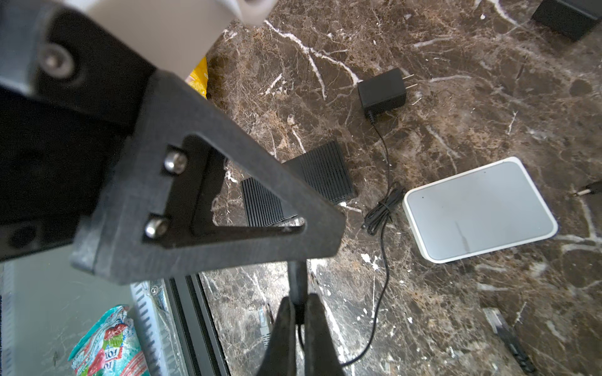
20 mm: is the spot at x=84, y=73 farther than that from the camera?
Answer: Yes.
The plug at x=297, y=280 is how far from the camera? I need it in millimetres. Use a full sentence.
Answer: Relative to the camera, the plug at x=297, y=280 sits at a depth of 86 mm.
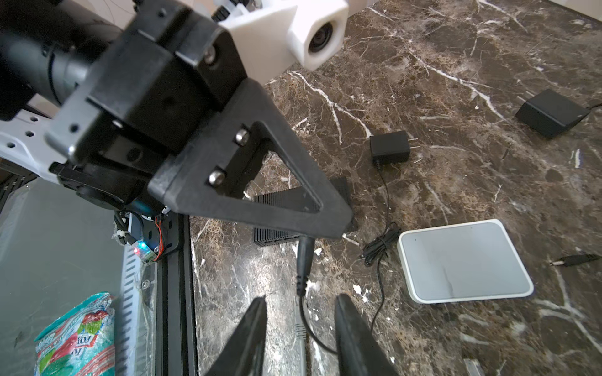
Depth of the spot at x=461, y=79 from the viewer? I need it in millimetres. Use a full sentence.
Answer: The camera is separated from the spot at x=461, y=79 by 339 mm.
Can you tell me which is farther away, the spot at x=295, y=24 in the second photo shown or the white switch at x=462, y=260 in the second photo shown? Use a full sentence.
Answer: When the spot at x=295, y=24 in the second photo shown and the white switch at x=462, y=260 in the second photo shown are compared by camera distance, the farther is the white switch at x=462, y=260 in the second photo shown.
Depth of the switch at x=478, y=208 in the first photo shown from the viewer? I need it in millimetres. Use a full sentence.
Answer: The scene depth at the switch at x=478, y=208 in the first photo shown is 194 mm.
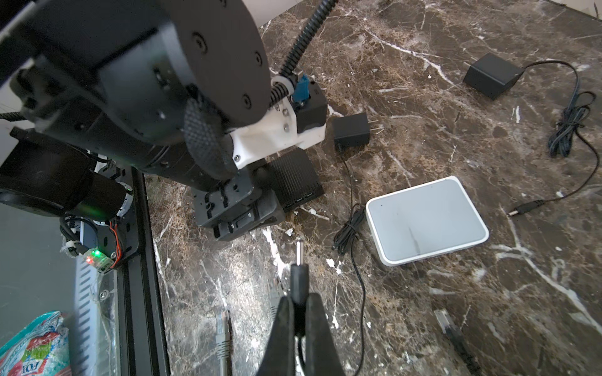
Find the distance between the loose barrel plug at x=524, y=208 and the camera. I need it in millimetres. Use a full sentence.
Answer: The camera's distance to the loose barrel plug at x=524, y=208 comes out to 224 mm.
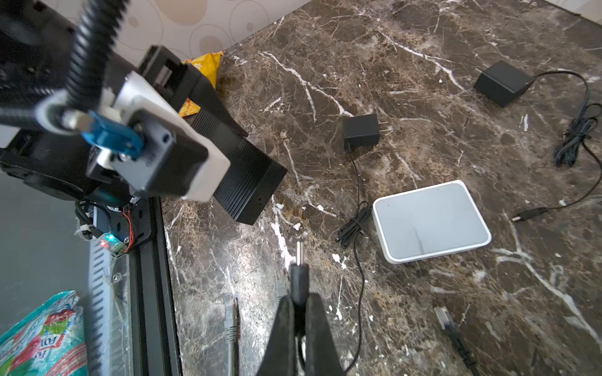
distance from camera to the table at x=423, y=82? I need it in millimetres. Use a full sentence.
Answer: The table at x=423, y=82 appears at a camera distance of 333 mm.
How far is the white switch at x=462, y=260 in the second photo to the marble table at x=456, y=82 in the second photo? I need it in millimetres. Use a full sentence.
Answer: The segment joining the white switch at x=462, y=260 in the second photo and the marble table at x=456, y=82 in the second photo has a length of 272 mm.
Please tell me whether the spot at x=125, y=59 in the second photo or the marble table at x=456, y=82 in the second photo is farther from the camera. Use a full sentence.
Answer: Of the spot at x=125, y=59 in the second photo and the marble table at x=456, y=82 in the second photo, the camera is farther from the marble table at x=456, y=82 in the second photo.
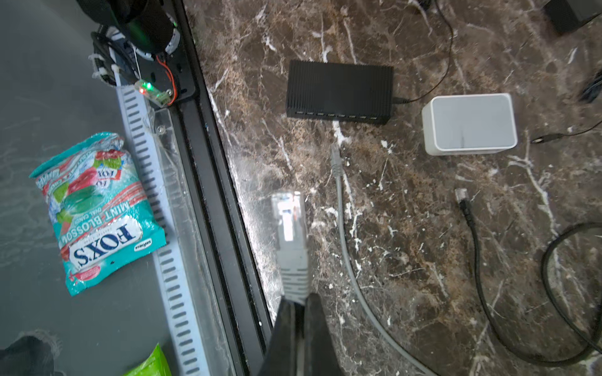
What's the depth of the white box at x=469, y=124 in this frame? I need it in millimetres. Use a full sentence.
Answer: The white box at x=469, y=124 appears at a camera distance of 271 mm.
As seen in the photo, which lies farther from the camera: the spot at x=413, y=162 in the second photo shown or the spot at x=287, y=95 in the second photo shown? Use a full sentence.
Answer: Comparing the spot at x=287, y=95 in the second photo shown and the spot at x=413, y=162 in the second photo shown, the more distant object is the spot at x=287, y=95 in the second photo shown.
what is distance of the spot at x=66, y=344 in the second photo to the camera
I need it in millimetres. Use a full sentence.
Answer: Along the camera's viewing axis, the spot at x=66, y=344 in the second photo is 285 mm out.
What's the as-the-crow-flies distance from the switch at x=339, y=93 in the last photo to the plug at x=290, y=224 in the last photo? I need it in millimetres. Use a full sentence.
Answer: The plug at x=290, y=224 in the last photo lies at a distance from the switch at x=339, y=93 in the last photo of about 242 mm.
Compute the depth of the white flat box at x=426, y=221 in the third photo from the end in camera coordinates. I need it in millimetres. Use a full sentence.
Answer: From the lens, the white flat box at x=426, y=221 in the third photo from the end is about 221 mm away.
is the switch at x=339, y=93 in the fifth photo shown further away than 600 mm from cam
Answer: No.
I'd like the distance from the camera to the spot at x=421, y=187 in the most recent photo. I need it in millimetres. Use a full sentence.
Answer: Seen from the camera, the spot at x=421, y=187 in the most recent photo lies at a depth of 286 mm.
